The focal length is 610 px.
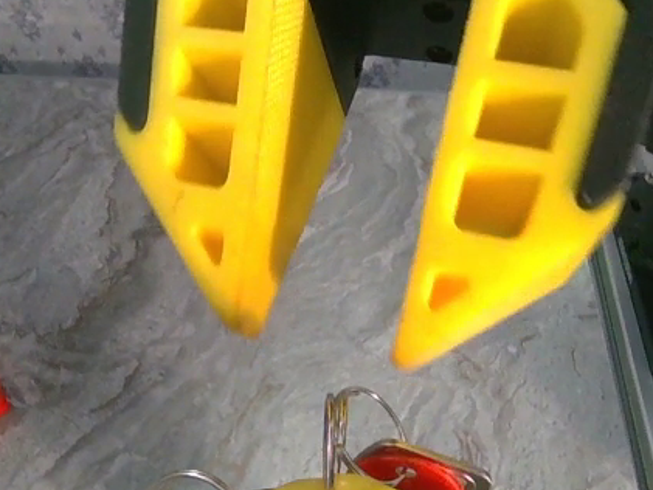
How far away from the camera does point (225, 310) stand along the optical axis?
97mm

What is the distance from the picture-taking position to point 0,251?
0.44 metres

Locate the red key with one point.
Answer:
(408, 470)

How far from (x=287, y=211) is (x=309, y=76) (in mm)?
23

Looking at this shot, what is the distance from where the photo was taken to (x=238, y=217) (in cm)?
9.4

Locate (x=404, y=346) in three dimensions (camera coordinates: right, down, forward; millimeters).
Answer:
(12, 15, 91)

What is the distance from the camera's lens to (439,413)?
32.0 cm

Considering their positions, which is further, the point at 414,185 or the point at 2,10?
the point at 2,10

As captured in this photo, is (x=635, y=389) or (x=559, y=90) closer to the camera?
(x=559, y=90)

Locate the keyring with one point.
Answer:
(329, 431)

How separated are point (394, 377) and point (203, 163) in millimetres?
261

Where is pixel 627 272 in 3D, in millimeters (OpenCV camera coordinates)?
(194, 18, 394)

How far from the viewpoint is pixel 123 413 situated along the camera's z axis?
326 millimetres

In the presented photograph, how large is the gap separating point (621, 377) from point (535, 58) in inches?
11.86

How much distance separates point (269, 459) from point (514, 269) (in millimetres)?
248

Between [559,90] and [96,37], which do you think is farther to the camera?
[96,37]

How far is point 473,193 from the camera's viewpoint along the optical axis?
0.09 m

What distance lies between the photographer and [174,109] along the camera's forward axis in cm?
9.6

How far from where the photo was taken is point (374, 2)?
13.3 cm
